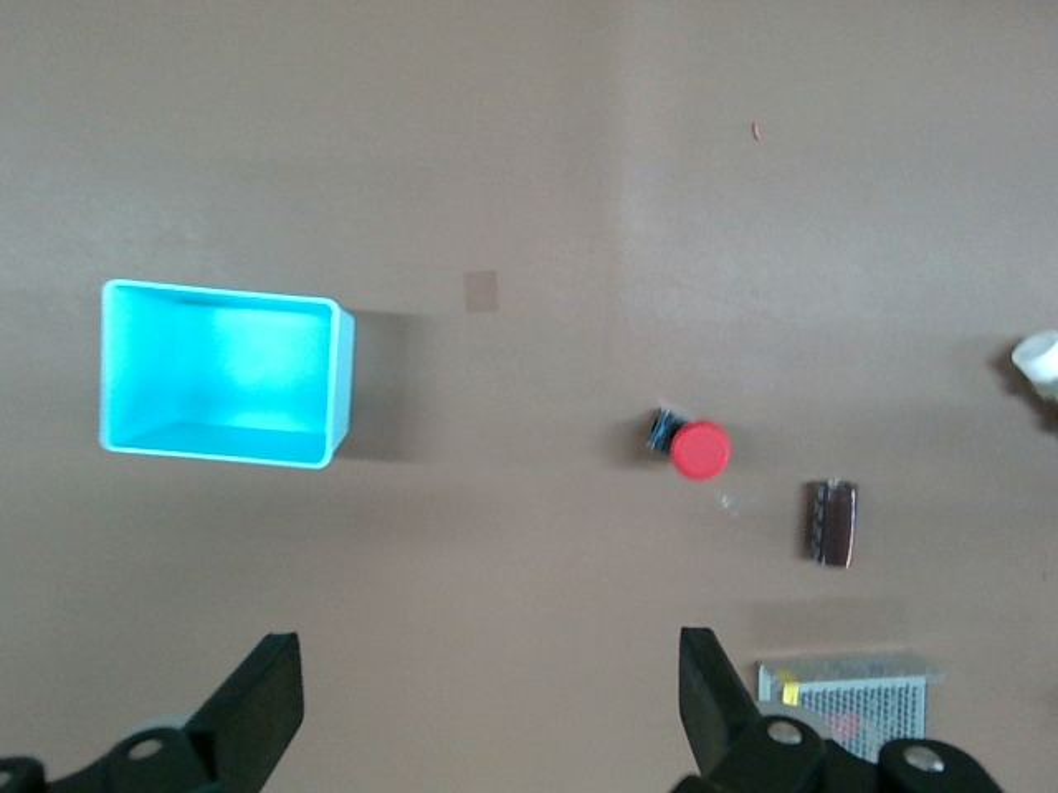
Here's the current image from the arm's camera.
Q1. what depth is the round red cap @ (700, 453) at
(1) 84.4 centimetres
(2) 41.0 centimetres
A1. 2

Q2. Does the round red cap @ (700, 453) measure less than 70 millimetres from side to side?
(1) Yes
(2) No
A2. 1

